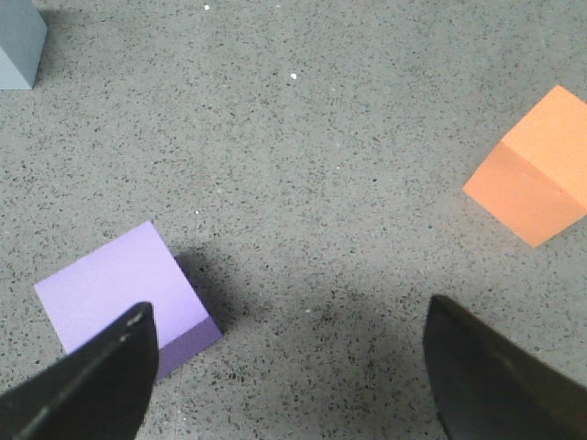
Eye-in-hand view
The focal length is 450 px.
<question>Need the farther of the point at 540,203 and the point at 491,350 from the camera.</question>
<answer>point at 540,203</answer>
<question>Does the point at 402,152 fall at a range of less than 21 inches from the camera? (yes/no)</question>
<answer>yes</answer>
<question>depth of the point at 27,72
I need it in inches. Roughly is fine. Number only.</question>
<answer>13</answer>
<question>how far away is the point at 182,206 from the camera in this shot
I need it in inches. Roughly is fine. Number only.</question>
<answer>12</answer>
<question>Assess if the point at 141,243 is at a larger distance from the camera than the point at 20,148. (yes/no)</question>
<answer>no</answer>
